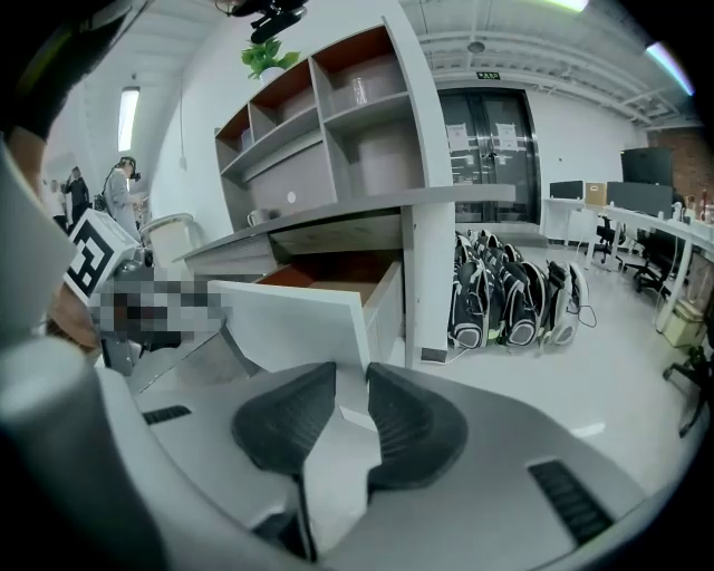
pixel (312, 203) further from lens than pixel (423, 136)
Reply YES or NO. YES.
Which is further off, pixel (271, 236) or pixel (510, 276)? Pixel (510, 276).
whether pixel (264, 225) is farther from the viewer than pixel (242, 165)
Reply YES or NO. NO.
